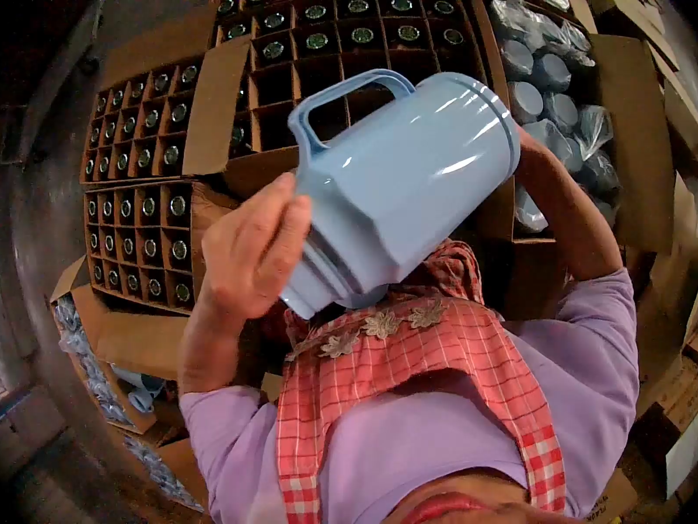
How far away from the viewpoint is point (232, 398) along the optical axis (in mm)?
252

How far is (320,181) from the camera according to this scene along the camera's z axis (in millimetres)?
174

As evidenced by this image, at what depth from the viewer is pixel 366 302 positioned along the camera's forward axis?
36.8 centimetres

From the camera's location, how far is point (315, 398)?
225 millimetres

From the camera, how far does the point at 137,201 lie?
0.593 m

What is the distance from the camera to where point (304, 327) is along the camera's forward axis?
1.405 feet

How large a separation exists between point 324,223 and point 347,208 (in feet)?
0.057

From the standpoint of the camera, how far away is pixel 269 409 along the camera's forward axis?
23.8cm

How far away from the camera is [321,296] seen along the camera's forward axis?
19.8 centimetres

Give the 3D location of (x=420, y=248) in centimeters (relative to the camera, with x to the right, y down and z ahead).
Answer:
(5.2, -1.0, 19.4)

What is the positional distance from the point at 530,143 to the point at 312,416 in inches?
13.32

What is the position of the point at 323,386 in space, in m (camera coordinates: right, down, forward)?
(-0.023, 0.111, 0.223)

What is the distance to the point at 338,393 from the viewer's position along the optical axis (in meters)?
0.213

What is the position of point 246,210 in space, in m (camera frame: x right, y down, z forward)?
(-0.066, -0.034, 0.165)

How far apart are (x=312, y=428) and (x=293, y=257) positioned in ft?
0.486
